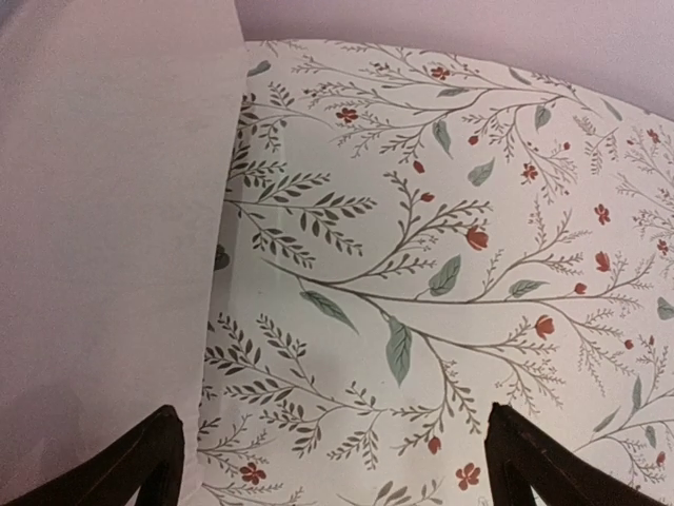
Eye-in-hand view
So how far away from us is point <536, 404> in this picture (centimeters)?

It's about 18.6 cm away.

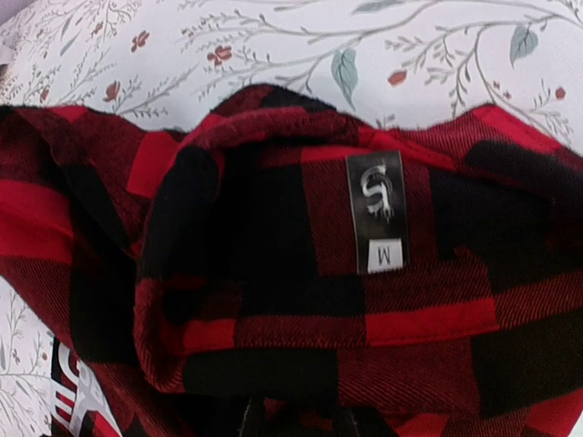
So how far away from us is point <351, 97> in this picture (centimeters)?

It's about 12.7 cm away.

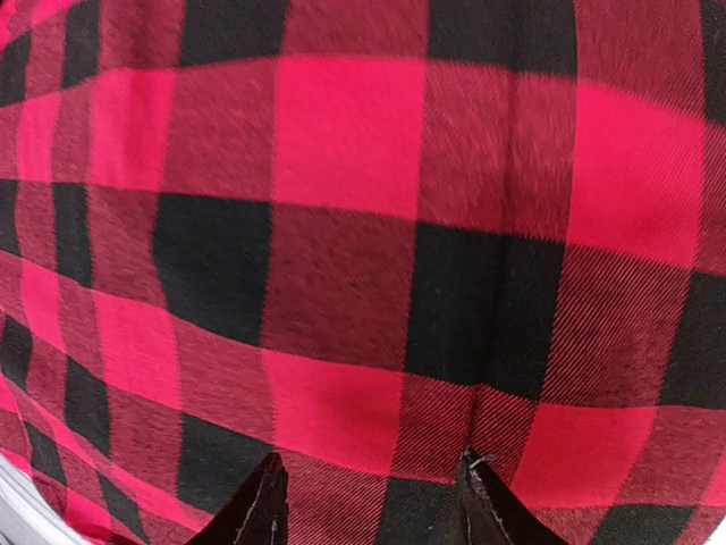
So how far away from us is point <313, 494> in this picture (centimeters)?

It's about 11.6 cm away.

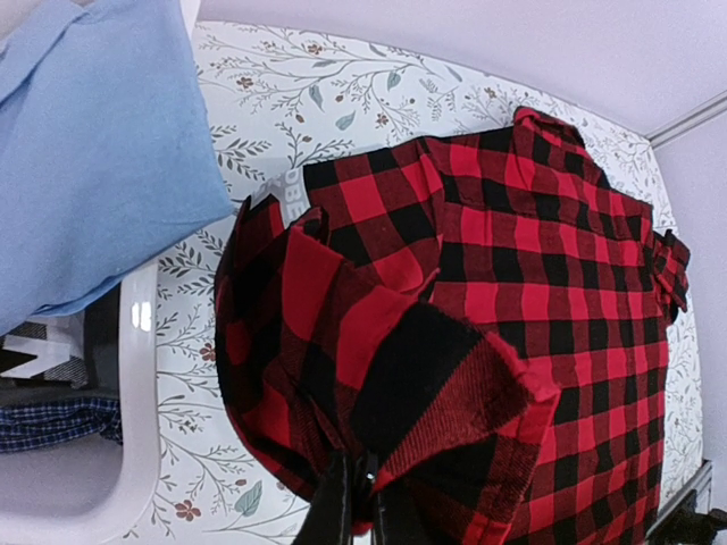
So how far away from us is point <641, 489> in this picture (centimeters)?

It's about 40.3 cm away.

